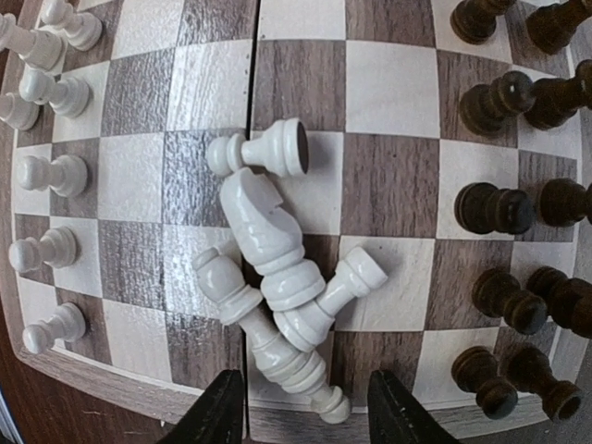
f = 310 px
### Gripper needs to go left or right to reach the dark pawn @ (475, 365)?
right

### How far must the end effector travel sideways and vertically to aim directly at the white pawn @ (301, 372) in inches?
0.1 inches left, then 0.5 inches up

